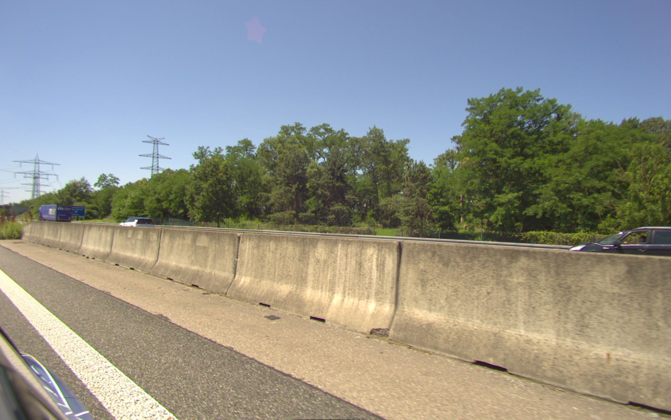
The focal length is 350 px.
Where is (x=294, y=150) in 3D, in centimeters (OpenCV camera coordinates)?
(-635, -1015, 6228)

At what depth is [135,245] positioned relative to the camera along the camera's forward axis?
9.88m

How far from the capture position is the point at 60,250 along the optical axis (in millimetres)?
14984

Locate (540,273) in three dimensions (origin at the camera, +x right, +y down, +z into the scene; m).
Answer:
(2.00, 0.60, 3.33)

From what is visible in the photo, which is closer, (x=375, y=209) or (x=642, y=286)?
(x=642, y=286)

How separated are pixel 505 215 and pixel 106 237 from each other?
5362 centimetres

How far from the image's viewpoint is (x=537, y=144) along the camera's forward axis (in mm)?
54851

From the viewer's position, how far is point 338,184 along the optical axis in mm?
62610

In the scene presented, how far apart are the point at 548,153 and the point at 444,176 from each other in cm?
1569

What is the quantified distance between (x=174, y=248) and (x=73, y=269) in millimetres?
3493

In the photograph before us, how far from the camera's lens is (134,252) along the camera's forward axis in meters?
9.95

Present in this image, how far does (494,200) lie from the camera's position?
52916mm

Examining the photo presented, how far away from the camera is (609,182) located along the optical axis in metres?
47.3

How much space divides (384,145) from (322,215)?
25.0 m

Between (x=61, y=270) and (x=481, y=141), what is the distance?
55.8 metres

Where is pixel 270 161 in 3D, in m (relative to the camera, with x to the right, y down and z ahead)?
(-13.50, -10.41, 79.14)

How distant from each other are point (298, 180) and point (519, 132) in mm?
36409

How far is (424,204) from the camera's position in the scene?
59462 millimetres

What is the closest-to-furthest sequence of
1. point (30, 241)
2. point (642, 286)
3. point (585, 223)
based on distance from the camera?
point (642, 286), point (30, 241), point (585, 223)

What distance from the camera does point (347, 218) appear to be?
6300cm

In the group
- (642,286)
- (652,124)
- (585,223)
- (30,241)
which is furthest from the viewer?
(652,124)

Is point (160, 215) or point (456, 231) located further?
point (160, 215)
